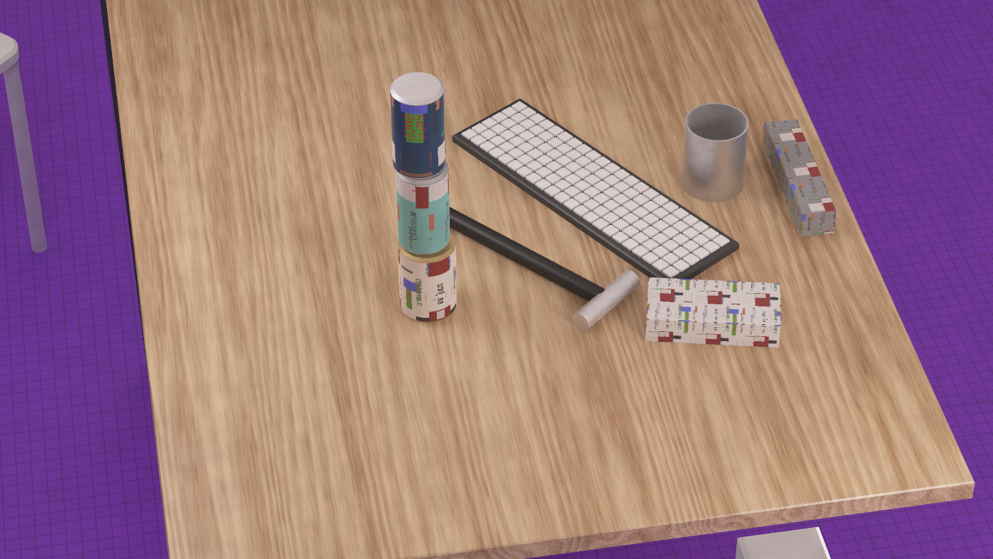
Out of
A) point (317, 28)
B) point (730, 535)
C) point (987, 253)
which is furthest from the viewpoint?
point (987, 253)

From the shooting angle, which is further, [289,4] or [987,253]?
[987,253]

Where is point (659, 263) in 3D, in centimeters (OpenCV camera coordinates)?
(21.6, -2.1, 333.2)

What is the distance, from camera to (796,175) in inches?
135.21

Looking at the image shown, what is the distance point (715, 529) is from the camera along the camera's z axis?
302.4 centimetres

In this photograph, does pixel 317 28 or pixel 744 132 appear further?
pixel 317 28

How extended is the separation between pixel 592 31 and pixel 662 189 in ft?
1.258

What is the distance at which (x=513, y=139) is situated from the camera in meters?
3.534

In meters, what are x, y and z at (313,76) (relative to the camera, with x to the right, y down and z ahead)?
(-0.267, -0.295, 3.673)

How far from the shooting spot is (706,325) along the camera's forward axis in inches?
126.63

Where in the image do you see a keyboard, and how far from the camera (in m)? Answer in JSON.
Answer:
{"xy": [595, 193], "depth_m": 3.443}

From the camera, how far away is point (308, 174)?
11.492 feet

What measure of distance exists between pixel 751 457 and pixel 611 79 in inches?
31.01

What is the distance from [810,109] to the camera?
5003mm

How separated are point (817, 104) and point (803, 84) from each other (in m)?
0.072

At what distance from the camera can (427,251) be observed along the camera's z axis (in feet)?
10.479

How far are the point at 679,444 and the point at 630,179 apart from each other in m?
0.499

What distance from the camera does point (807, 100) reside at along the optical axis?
5.025 meters
